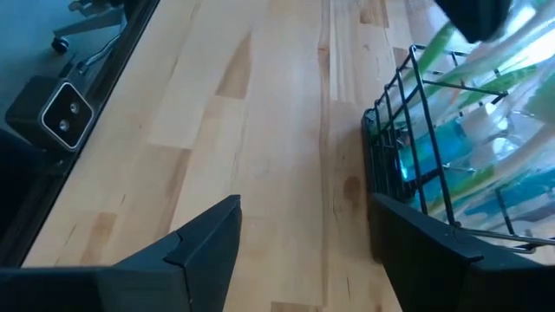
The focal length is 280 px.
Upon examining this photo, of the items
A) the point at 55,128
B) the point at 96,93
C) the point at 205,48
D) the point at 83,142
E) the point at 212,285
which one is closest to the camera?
the point at 212,285

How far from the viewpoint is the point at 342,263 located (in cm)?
23.3

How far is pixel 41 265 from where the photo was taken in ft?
0.665

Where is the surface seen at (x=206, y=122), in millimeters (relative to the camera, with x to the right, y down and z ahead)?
(-77, -33, 281)

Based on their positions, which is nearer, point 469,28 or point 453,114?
point 469,28

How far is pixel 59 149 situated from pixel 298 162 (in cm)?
20.5

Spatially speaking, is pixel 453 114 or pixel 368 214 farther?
pixel 368 214

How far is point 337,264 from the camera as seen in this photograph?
23.2 cm

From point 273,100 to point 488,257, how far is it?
266 mm

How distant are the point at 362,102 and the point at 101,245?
0.288 metres

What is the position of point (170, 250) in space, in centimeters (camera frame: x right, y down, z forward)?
(-2.5, 2.1, 6.2)

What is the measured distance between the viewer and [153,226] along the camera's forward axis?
22.6 centimetres

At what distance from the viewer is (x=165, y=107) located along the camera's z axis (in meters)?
0.283

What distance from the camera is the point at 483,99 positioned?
20.9 centimetres

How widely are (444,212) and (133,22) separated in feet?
1.243

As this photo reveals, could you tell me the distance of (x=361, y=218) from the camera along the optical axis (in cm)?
25.5

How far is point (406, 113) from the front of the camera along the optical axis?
0.218 metres

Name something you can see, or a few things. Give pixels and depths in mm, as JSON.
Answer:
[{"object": "table", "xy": [303, 216], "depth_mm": 248}]
